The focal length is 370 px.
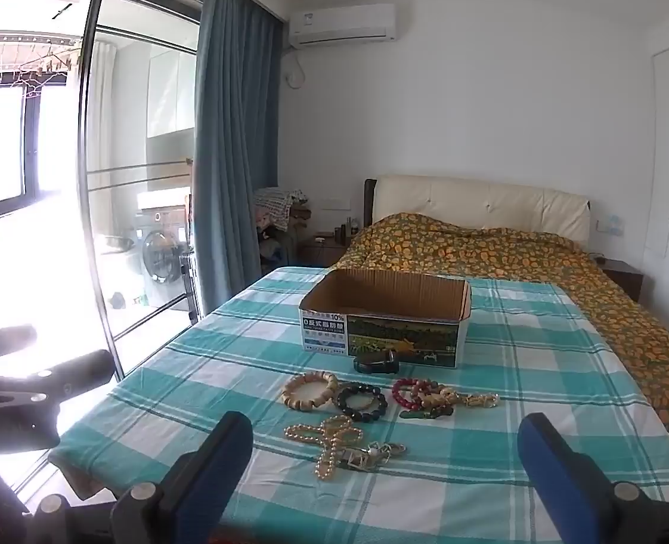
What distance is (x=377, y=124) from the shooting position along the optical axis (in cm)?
274.5

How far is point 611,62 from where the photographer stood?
6.545 ft

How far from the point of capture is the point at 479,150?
2.56 meters

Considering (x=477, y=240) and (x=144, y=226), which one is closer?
(x=477, y=240)

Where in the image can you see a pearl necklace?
(330, 444)

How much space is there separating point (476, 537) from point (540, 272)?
2.10 meters

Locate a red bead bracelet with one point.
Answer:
(411, 393)

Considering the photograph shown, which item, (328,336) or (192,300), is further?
(192,300)

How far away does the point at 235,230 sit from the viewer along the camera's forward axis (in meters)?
2.23

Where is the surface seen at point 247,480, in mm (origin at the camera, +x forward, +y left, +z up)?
(356, 105, -229)

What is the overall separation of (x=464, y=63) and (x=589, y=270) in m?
1.82

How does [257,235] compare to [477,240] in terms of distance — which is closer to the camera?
[477,240]

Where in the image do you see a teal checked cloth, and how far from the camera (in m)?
(509, 376), 0.530 m

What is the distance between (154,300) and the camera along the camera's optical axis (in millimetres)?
2828

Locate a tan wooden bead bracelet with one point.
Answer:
[310,389]

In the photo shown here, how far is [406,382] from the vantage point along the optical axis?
533mm

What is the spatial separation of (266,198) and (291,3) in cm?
180.7

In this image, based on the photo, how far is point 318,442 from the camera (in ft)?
1.37

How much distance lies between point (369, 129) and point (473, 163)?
33.91 inches

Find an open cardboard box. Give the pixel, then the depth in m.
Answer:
[387,325], 0.585 m

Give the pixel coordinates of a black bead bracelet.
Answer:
(361, 402)

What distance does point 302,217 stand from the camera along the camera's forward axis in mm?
2949

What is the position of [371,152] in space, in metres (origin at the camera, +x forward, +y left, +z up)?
(2.821, -0.273, 0.961)
